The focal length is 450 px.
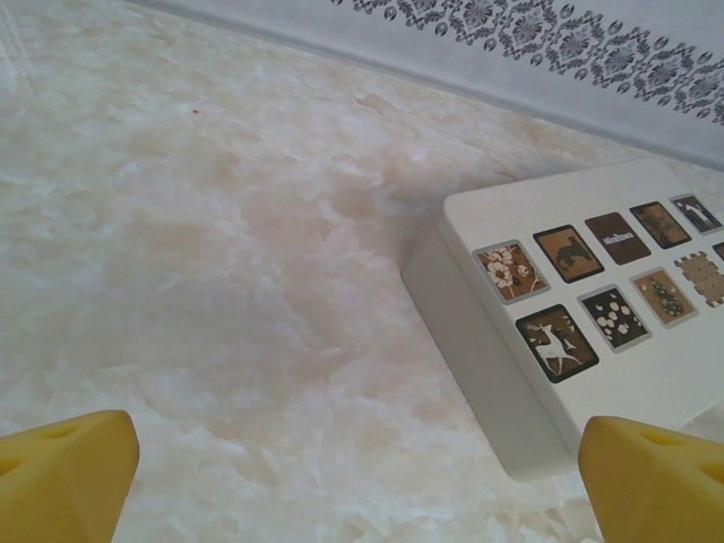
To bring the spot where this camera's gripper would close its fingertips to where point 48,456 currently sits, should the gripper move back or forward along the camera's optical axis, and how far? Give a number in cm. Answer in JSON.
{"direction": "back", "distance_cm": 2.3}

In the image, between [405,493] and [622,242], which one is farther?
[622,242]

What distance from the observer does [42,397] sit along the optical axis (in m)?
0.243

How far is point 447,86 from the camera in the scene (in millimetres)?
535

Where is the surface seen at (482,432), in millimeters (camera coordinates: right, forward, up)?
(86, 299, -106)

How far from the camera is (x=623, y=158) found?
528 mm

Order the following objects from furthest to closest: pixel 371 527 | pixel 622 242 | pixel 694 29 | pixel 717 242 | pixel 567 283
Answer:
pixel 694 29
pixel 717 242
pixel 622 242
pixel 567 283
pixel 371 527

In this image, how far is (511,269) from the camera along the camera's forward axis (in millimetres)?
268

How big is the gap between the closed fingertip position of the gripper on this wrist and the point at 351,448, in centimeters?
19.2

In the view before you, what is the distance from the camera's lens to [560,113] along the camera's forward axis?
555mm

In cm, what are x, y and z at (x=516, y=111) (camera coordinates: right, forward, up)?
(19.1, 52.2, 19.3)

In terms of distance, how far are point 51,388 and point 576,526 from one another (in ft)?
1.077

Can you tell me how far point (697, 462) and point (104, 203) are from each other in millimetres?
349

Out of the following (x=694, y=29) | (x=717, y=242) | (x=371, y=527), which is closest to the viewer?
(x=371, y=527)

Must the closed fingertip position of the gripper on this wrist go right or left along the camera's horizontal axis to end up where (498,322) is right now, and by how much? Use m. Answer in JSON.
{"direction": "right", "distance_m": 0.082}

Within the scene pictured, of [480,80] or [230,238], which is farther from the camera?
[480,80]

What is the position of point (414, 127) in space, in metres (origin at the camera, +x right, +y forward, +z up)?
(0.061, 0.454, 0.151)

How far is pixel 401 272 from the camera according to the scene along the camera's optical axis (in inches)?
13.85

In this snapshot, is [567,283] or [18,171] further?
[18,171]

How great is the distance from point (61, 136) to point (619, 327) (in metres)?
0.414

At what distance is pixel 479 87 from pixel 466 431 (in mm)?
419

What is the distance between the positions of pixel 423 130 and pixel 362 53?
138mm

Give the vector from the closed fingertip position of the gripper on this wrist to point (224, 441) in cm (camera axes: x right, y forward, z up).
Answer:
(-7.6, 16.2, -6.2)

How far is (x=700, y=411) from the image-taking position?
0.811ft

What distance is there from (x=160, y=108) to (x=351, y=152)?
0.556ft

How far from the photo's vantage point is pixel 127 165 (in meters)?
0.338

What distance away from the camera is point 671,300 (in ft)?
0.948
